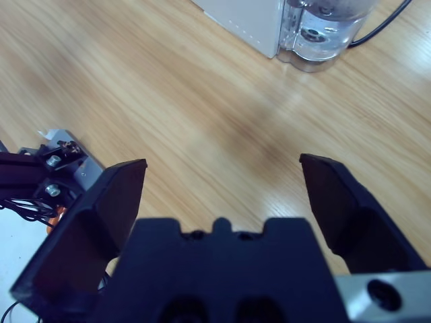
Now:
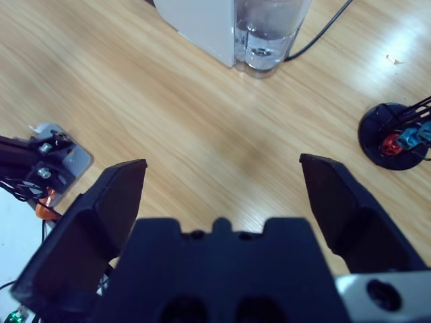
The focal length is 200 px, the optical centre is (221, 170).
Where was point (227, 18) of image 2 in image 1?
out of view
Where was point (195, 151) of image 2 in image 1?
[222, 167]
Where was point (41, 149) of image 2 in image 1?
[48, 163]
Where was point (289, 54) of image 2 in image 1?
[355, 39]
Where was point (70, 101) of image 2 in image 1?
[81, 102]
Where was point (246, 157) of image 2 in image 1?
[287, 178]
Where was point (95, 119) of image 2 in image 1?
[107, 125]
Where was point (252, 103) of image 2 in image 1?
[298, 107]
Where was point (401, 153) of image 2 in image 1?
out of view
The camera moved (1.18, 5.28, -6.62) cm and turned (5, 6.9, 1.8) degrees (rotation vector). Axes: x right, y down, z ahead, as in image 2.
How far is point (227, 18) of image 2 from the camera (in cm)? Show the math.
Same point in image 1: out of view, so can't triangulate
Depth ~ 25.0 cm
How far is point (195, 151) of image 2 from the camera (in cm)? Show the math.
Same point in image 1: (222, 167)
Lens distortion: small
With the camera's turn undone = (222, 167) rotated by (-5, -6.9, -1.8) degrees = (198, 185)
Parallax in y = 185 - 151 = 34 px
Pixels from centre = 185 - 170 = 15 px
Depth = (focal length * move down - pixels from centre * move ahead) / parallax = (200 * 5.28 - 15 * (-6.62)) / 34 = (1056 - (-99.3)) / 34 = 1155.3 / 34 = 34.0 cm
